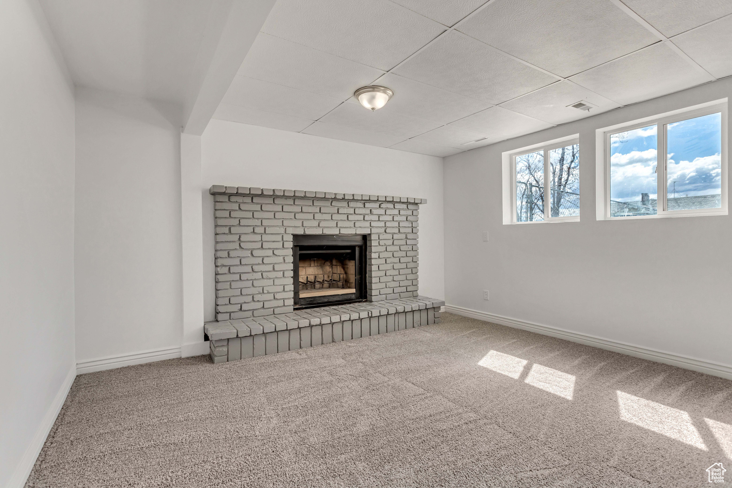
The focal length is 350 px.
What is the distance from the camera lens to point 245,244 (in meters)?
3.44

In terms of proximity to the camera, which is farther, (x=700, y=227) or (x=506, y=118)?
(x=506, y=118)

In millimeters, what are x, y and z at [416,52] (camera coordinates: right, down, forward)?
(316, -1199, 2211)

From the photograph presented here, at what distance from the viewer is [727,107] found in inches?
104

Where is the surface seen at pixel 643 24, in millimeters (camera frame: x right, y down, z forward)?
(1512, -1197, 1932)

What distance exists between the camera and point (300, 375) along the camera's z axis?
2689mm

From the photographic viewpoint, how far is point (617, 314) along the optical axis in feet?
10.7

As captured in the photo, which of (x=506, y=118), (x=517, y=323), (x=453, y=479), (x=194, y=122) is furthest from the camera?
(x=517, y=323)

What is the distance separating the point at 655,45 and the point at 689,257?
167 centimetres

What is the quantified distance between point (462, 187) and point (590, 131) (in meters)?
1.66

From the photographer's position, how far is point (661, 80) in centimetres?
263

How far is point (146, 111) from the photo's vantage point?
3012mm

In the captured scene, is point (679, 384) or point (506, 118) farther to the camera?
point (506, 118)

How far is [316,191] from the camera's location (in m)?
3.93

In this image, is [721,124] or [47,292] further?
[721,124]

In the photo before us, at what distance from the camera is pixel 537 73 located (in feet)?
8.21

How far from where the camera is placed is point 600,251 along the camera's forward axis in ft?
11.0

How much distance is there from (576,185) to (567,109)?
0.83 m

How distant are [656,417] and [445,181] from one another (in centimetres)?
360

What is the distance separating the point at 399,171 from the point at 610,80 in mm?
2473

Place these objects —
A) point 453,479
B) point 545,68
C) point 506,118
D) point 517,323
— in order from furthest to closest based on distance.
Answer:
point 517,323 → point 506,118 → point 545,68 → point 453,479

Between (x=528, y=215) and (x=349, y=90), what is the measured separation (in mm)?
2640

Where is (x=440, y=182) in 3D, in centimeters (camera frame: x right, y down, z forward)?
(107, -89, 507)
